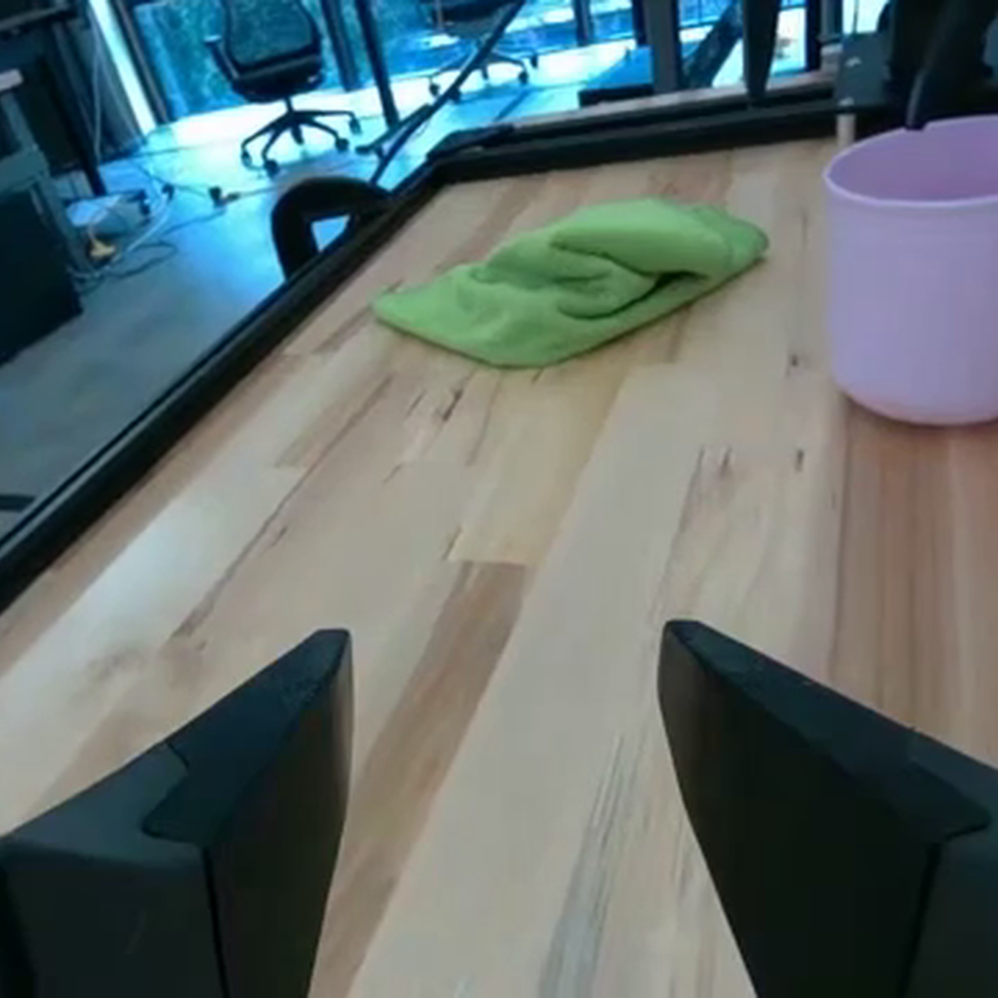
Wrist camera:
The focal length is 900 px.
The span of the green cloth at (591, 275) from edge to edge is 6.4 cm.
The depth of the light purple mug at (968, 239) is 28.0 cm.
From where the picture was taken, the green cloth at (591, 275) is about 43.9 cm away.
